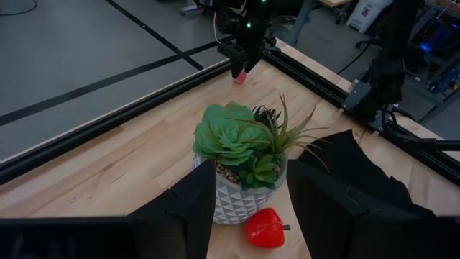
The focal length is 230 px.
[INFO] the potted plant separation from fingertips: 7.0 inches
